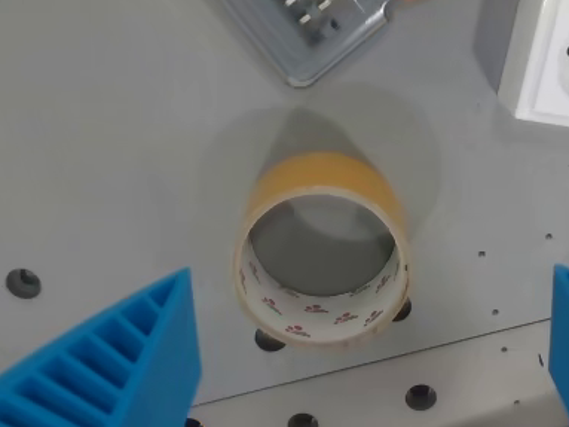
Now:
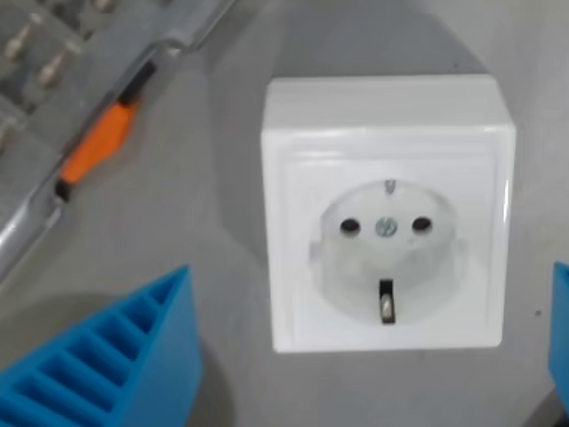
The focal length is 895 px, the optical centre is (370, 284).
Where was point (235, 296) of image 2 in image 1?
[465, 102]
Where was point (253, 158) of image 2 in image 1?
[504, 9]
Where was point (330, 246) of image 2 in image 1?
[562, 57]
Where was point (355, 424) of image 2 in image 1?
[515, 209]
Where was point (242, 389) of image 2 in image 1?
[451, 169]
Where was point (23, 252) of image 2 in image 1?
[359, 41]
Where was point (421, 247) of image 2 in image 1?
out of view
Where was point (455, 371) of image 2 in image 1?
out of view
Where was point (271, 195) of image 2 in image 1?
[546, 14]
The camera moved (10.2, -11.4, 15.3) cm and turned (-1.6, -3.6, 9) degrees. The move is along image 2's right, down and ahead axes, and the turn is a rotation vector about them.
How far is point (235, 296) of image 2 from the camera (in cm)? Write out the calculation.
Match in image 1: (465, 102)
Lens distortion: small
Without the rotation = (465, 102) rotated by (1.6, 3.6, -9) degrees = (491, 57)
Shift in x = 491 − 235 = 256 px
Pixels from centre = 491 − 370 = 121 px
Depth = (focal length × move right − pixels from centre × move ahead) / shift = (895 × 10.2 − 121 × 15.3) / 256 = (9129 − 1851.3) / 256 = 7277.7 / 256 = 28.4 cm
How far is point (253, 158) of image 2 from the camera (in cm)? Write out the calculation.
Match in image 1: (504, 9)
Lens distortion: small
Without the rotation = (504, 9) rotated by (1.6, 3.6, -9) degrees = (516, -44)
Shift in x = 516 − 253 = 263 px
Pixels from centre = 516 − 370 = 146 px
Depth = (focal length × move right − pixels from centre × move ahead) / shift = (895 × 10.2 − 146 × 15.3) / 263 = (9129 − 2233.8) / 263 = 6895.2 / 263 = 26.2 cm
